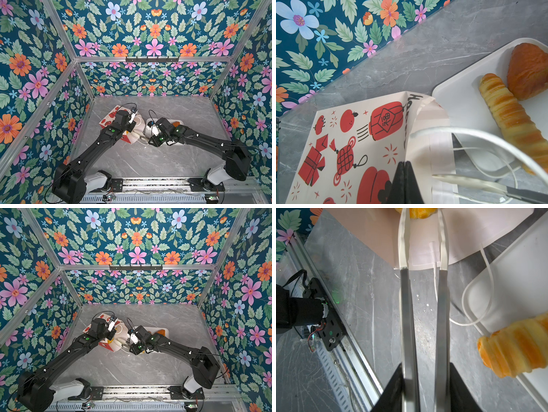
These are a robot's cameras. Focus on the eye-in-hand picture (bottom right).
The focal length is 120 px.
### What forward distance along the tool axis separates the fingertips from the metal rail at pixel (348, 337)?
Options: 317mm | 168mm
168mm

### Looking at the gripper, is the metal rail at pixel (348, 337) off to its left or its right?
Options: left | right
left

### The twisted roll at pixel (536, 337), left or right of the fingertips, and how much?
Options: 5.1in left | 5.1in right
5.1in right

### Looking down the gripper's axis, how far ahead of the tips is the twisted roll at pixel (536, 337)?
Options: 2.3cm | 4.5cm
4.5cm

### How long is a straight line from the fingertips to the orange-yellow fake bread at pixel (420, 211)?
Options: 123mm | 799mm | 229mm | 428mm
229mm

